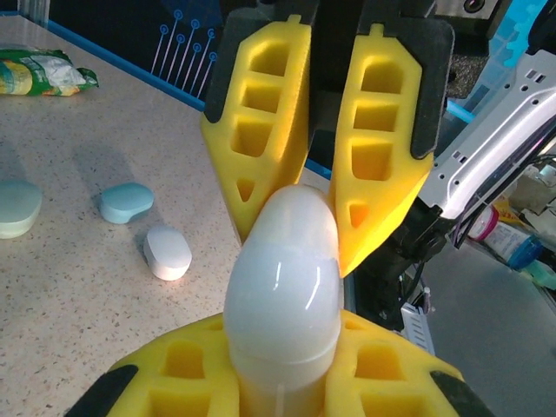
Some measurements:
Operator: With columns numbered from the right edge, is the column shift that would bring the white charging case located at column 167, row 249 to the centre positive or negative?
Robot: negative
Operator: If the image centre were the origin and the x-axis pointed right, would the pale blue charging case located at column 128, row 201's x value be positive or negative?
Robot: negative
